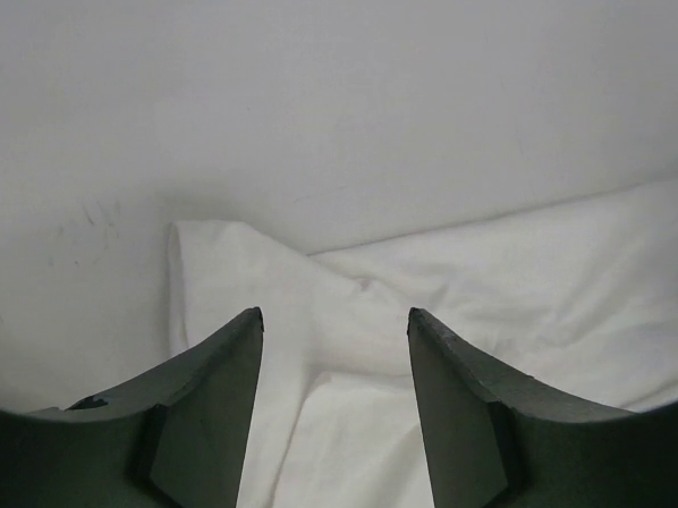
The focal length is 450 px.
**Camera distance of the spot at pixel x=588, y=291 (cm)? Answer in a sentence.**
It's about 34.7 centimetres away.

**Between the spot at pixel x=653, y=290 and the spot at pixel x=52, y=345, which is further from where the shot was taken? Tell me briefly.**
The spot at pixel x=653, y=290, by depth.

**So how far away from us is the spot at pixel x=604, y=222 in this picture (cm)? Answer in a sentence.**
The spot at pixel x=604, y=222 sits about 35.4 centimetres away.

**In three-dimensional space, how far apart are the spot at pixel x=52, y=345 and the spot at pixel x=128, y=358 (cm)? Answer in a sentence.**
The distance is about 4.9 centimetres.

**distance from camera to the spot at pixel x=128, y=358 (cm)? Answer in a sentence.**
That's 29.7 centimetres.

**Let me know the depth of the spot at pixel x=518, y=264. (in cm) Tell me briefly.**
Depth: 33.8 centimetres.

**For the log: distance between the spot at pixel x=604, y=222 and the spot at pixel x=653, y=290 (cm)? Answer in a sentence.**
It comes to 7.0 centimetres.

